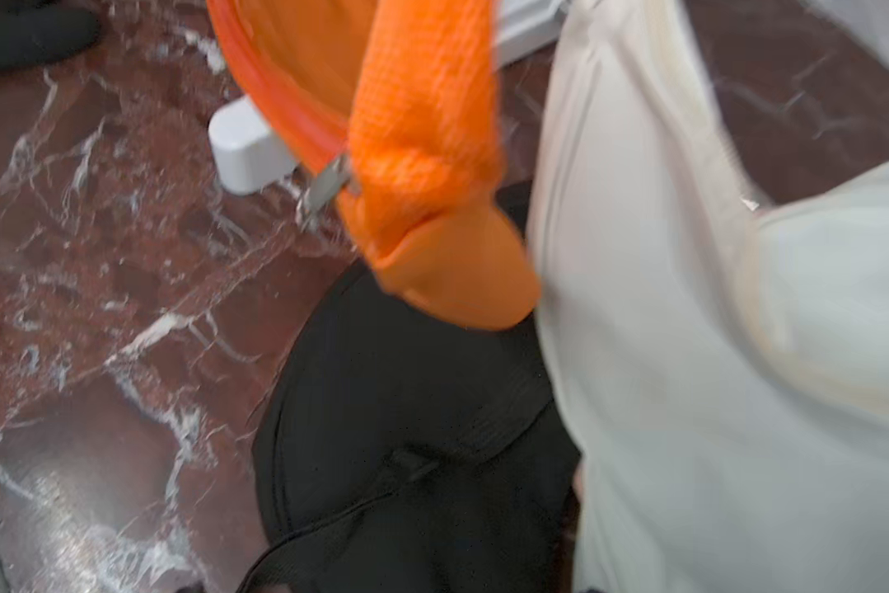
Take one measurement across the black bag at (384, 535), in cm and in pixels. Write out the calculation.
Physical size ≈ 15.4 cm
Edge pixels: (263, 520), (554, 557)
Apparent size = √((554 − 263)² + (557 − 520)²) = 293 px
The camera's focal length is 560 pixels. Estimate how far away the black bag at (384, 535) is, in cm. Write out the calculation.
Distance = focal length × physical size ÷ apparent size = 560 × 15.4 ÷ 293 = 29.4 cm
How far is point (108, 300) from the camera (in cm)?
33.8
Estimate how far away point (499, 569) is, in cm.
28.6
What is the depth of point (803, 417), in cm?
16.5
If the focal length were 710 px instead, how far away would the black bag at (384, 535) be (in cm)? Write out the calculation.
Distance = focal length × physical size ÷ apparent size = 710 × 15.4 ÷ 293 = 37.3 cm
